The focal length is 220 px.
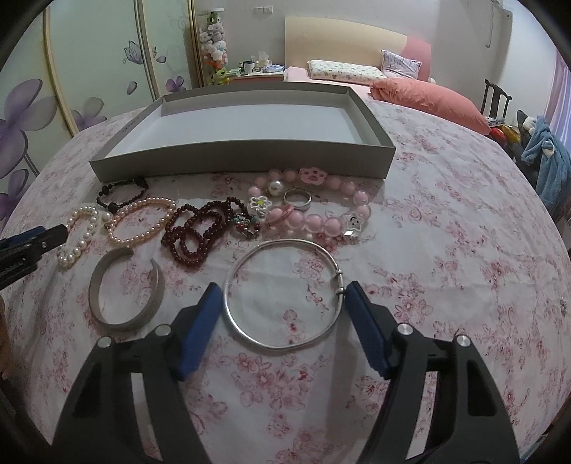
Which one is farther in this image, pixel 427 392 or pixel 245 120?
pixel 245 120

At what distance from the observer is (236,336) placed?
0.11 meters

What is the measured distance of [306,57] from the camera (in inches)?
60.72

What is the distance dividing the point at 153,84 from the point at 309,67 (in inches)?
49.16

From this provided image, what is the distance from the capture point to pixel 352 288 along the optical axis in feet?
0.36

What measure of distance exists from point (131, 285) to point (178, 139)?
0.639 feet

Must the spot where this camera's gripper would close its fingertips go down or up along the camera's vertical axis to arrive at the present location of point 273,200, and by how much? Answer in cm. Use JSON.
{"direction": "up", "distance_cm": 6.1}

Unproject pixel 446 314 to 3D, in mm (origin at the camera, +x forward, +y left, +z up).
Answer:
(107, -106, -53)

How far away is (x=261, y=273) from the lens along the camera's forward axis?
0.13m

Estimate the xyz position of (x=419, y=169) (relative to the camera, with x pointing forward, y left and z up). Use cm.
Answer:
(20.1, -14.8, 7.0)

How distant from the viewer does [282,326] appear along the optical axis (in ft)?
0.36

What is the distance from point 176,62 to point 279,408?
2107mm

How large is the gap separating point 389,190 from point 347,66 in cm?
190.2

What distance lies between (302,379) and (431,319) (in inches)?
3.39

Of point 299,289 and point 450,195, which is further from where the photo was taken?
point 450,195

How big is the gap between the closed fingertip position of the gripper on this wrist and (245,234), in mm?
48

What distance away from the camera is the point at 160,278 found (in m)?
0.12

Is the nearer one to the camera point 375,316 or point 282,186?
point 375,316

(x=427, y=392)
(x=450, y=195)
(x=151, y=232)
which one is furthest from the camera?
(x=450, y=195)

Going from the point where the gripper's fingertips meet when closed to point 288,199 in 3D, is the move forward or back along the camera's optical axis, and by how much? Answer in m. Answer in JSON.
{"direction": "forward", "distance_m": 0.040}

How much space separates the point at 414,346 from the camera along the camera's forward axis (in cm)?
6.1

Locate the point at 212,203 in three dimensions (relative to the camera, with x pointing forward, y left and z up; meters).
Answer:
(0.161, 0.055, 0.023)

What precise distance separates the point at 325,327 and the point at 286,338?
2.2 cm

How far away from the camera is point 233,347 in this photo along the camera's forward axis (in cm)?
10.3

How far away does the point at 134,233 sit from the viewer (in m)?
0.15

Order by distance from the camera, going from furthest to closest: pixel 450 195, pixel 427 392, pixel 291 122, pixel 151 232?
pixel 291 122, pixel 450 195, pixel 151 232, pixel 427 392

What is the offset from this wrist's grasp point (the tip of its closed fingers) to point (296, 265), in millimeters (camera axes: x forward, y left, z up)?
(5, -6, 17)
